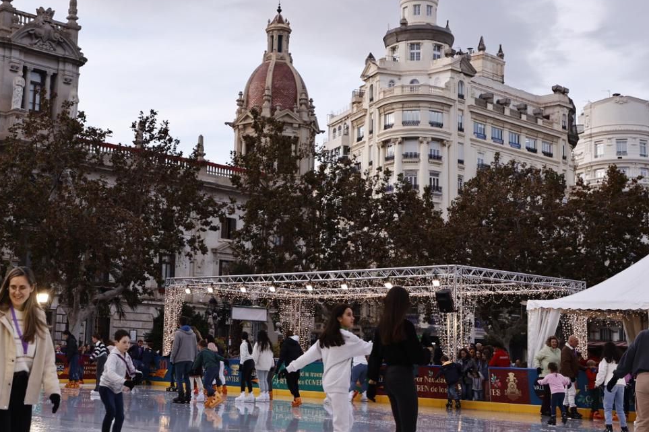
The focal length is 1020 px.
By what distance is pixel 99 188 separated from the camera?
35147 millimetres

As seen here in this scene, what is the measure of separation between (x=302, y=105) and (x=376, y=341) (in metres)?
63.9

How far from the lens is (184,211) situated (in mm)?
38352

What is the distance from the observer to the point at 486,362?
27.9 m

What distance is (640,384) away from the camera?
451 inches

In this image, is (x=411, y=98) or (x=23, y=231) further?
(x=411, y=98)

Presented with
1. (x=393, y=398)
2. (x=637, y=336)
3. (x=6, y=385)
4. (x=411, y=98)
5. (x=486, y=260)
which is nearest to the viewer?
(x=6, y=385)

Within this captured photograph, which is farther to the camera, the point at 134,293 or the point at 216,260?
the point at 216,260

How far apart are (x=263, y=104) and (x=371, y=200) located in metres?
33.6

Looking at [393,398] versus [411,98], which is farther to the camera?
[411,98]

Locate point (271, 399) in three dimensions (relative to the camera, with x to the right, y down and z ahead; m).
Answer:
(-1.44, 5.02, 27.96)

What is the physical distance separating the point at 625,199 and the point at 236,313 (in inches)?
675

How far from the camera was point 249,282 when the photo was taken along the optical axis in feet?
114

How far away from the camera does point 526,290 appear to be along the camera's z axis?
3193cm

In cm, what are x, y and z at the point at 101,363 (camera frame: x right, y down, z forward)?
(-472, 312, 2136)

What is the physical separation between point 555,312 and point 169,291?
13.6 meters

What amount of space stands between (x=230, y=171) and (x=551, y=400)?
34568 mm

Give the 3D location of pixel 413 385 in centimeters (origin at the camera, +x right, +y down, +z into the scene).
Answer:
(80, 154, 942)

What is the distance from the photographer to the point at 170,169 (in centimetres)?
3831

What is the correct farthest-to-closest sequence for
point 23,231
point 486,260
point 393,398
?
point 486,260 > point 23,231 > point 393,398

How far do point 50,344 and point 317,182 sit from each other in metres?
34.7

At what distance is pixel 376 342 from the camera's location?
949cm

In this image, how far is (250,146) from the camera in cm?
4484
